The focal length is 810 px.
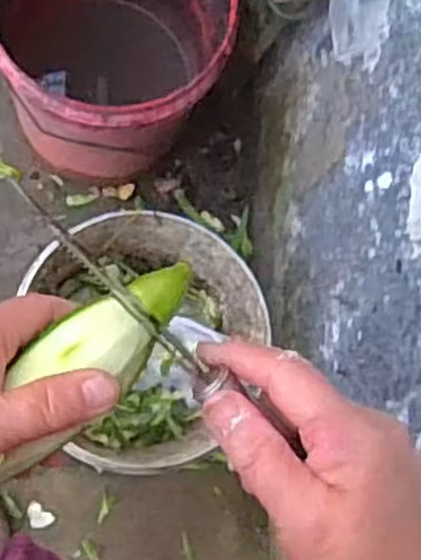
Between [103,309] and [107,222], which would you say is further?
[107,222]

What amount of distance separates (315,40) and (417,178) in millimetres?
328

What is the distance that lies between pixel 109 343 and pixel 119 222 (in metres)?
0.673

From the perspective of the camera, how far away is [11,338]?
33.0cm

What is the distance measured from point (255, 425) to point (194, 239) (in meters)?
0.701

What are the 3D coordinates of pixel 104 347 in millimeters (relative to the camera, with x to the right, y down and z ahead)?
(-45, 29, 336)

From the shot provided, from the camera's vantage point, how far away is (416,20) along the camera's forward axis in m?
0.813

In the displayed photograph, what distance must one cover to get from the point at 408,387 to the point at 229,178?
59.8cm

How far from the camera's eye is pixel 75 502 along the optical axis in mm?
1214

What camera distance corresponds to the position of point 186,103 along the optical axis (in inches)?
38.44

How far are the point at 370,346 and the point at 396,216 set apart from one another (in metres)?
0.146

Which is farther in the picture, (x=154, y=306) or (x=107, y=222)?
(x=107, y=222)

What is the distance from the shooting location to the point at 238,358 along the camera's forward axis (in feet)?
1.102

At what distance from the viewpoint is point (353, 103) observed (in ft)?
3.095

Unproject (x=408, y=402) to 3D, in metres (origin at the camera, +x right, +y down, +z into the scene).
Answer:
(0.189, 0.120, 0.807)

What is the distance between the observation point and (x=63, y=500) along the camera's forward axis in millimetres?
1214

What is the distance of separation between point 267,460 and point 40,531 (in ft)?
3.196

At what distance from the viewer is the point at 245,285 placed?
1011 millimetres

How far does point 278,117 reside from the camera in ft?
3.941

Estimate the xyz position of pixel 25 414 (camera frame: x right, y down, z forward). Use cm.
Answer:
(-7.2, 5.3, 30.6)
